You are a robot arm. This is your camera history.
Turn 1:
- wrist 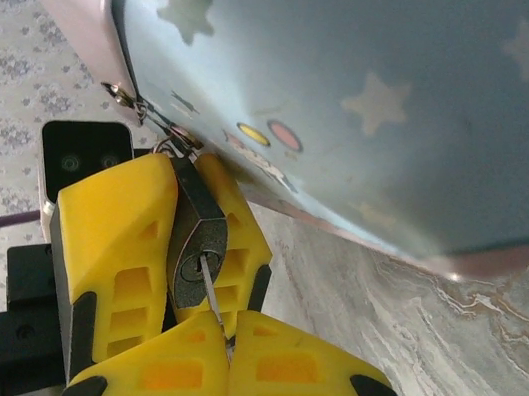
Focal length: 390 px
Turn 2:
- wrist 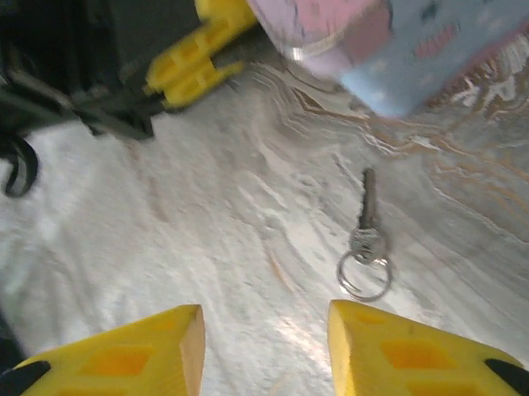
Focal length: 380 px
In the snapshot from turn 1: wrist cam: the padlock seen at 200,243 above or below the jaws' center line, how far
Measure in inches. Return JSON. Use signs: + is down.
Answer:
{"down_in": -0.7}
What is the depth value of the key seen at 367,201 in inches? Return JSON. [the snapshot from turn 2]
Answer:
{"estimate_in": 6.3}
